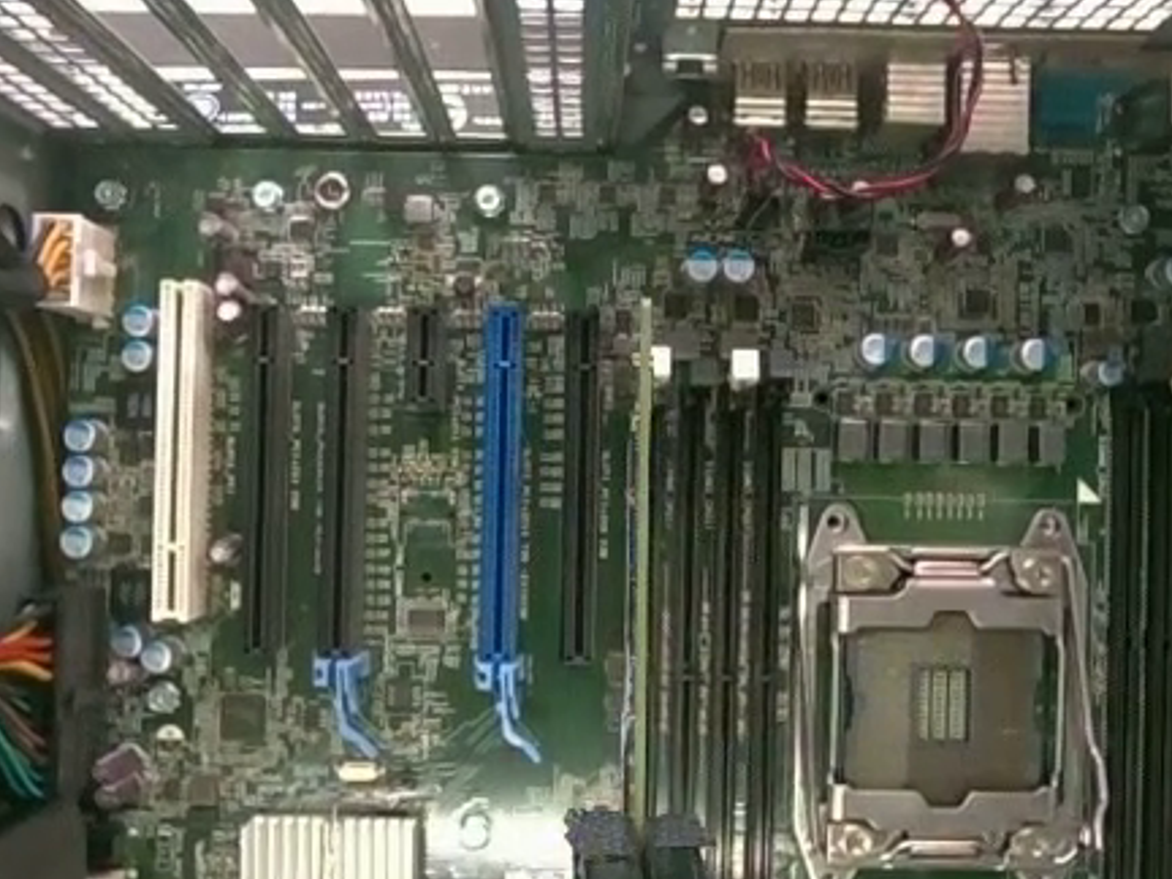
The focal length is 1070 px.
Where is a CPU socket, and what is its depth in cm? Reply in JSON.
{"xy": [945, 747], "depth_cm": 27.6}
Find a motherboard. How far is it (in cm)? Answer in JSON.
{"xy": [516, 492], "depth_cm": 27.6}
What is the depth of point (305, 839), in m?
0.271
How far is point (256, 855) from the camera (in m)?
0.270
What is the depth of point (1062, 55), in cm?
25.5
